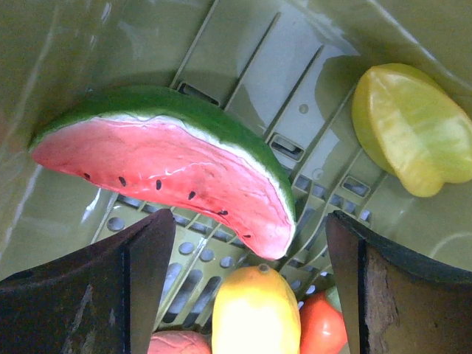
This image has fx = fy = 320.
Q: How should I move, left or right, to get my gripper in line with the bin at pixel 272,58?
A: right
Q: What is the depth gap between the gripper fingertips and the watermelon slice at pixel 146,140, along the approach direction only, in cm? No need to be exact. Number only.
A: 2
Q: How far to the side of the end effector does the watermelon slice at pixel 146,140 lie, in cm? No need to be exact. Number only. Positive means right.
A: -5
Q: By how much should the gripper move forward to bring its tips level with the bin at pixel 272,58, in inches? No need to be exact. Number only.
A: 3
